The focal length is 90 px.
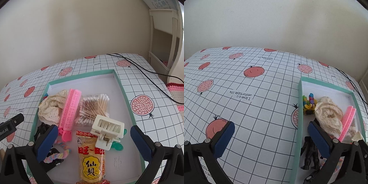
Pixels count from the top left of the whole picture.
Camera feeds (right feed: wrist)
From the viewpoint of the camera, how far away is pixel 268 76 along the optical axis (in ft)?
0.883

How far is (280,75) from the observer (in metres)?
0.278

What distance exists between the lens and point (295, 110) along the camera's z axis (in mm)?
197

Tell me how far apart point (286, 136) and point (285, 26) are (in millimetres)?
468

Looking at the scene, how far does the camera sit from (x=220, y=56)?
0.352 metres

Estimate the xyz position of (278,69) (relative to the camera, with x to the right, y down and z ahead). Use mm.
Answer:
(9, -79, 298)

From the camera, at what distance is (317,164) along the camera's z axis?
0.327ft

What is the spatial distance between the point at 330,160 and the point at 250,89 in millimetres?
226

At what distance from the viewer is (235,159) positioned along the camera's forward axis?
112 mm

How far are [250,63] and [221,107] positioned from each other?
0.196 m

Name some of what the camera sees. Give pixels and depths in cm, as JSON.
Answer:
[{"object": "pomegranate-print tablecloth", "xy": [243, 99], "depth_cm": 20.4}]

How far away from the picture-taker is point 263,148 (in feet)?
0.446

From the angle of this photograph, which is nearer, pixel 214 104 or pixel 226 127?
pixel 226 127

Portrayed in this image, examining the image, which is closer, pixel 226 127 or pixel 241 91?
pixel 226 127

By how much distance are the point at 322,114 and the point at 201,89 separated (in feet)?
1.134

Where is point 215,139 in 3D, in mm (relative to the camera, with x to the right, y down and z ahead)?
(-56, 44, 58)

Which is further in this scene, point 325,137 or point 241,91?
point 241,91

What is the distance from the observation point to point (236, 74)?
26.6 cm
